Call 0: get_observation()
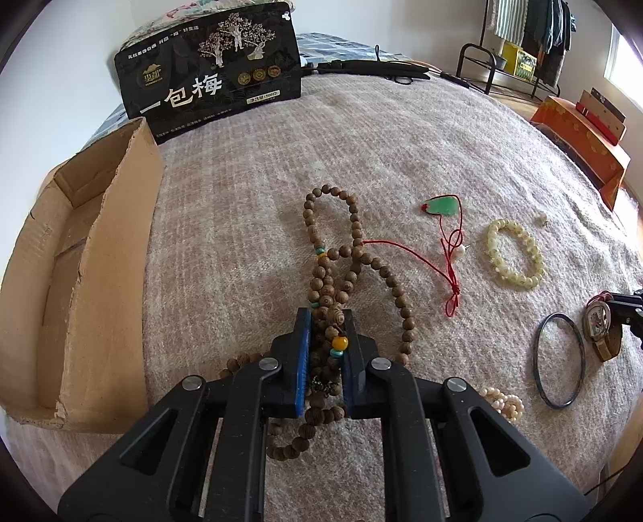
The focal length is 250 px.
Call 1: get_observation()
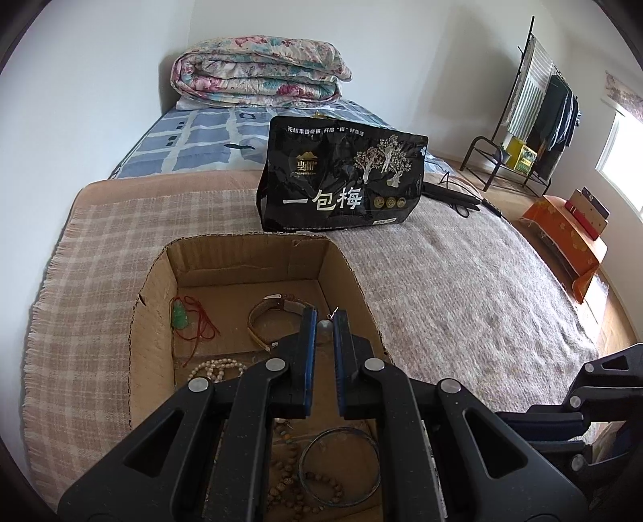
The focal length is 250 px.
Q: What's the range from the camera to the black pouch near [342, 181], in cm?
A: about 30.3 centimetres
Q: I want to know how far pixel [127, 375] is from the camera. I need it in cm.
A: about 14.7 centimetres
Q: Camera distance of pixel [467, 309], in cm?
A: about 28.6 centimetres
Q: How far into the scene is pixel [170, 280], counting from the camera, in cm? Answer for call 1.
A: about 20.5 centimetres
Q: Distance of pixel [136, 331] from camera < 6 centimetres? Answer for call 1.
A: no
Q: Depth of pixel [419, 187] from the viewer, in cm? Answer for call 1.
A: about 35.3 centimetres
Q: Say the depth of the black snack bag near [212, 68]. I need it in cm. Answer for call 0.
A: about 22.1 centimetres
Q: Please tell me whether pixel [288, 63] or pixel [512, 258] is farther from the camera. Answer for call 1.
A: pixel [288, 63]
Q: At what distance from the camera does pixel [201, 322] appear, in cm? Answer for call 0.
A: about 12.4 centimetres
